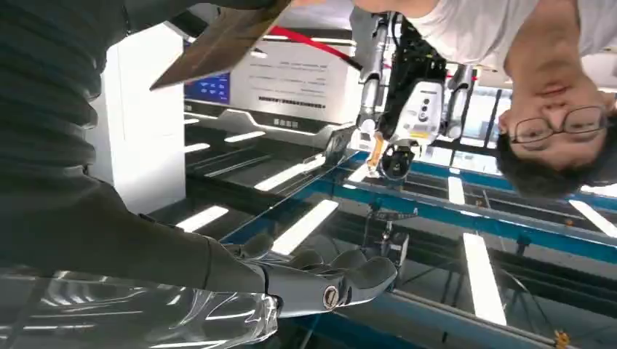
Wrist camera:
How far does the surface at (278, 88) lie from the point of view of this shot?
7.633 m
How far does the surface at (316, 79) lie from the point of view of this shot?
7.351 m
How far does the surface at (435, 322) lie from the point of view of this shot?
2.159 m
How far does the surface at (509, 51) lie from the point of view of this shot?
0.780 m
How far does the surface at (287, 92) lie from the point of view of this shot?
7.605 m
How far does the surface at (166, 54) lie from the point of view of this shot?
3.441 m
